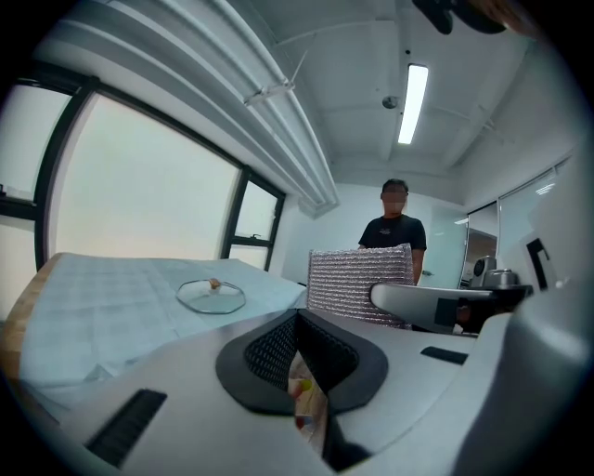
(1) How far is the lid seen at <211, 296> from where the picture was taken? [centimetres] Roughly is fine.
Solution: 54
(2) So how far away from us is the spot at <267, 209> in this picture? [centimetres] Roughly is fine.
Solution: 213
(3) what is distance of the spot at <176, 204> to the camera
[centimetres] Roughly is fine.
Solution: 101
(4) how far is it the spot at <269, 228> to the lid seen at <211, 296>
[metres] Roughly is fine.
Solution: 1.79
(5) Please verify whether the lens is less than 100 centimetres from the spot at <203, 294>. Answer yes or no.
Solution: yes
